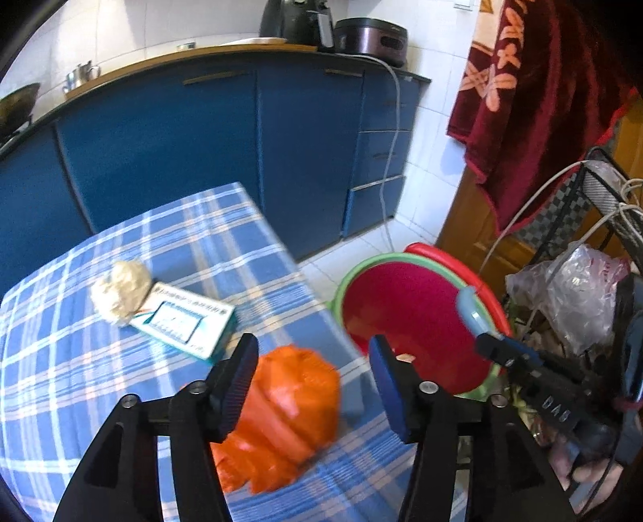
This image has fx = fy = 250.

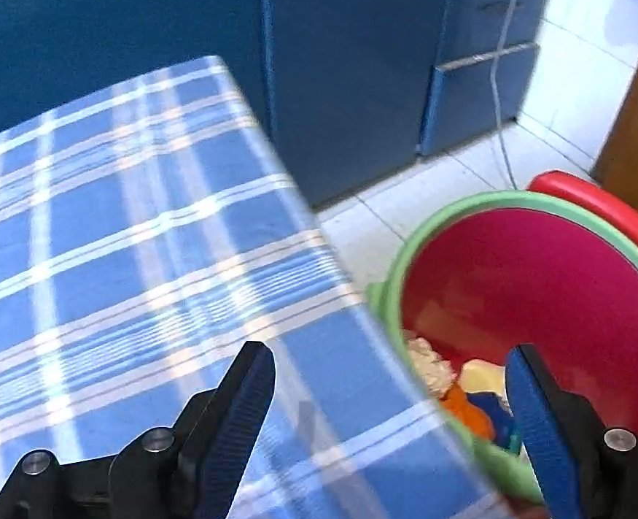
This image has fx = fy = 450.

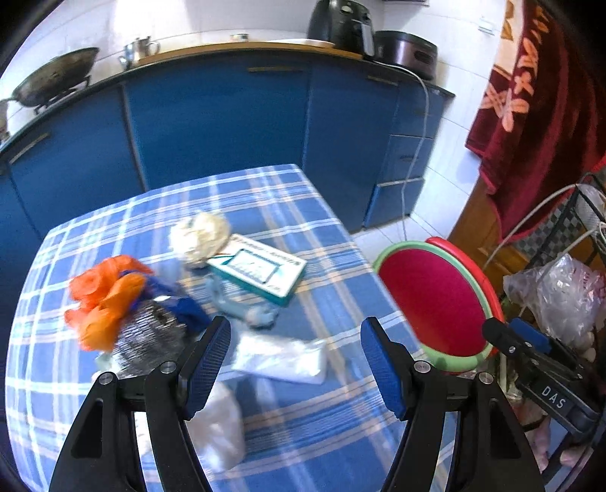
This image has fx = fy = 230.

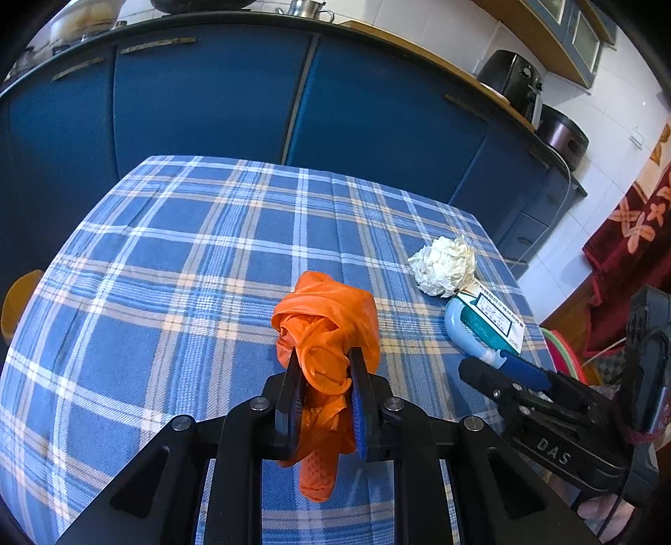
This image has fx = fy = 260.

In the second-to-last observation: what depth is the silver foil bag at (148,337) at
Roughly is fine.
It's roughly 12 cm from the lens.
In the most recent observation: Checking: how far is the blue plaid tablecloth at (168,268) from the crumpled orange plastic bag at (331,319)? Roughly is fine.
14 cm or so.
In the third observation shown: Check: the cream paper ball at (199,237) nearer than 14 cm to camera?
no
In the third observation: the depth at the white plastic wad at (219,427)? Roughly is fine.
Close to 12 cm.
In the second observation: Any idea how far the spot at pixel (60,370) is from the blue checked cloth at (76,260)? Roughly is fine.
Around 7 cm.
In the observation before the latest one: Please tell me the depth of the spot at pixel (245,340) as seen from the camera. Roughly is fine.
Its depth is about 16 cm.
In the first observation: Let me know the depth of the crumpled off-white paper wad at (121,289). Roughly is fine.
I'd say 16 cm.
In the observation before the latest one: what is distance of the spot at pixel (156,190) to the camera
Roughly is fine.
35 cm or so.
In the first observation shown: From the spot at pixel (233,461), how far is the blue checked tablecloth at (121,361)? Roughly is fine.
About 14 cm.
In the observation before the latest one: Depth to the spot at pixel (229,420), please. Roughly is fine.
Somewhere near 13 cm.
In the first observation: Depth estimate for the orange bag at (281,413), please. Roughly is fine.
Close to 12 cm.
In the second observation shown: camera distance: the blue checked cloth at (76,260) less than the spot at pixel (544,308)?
yes
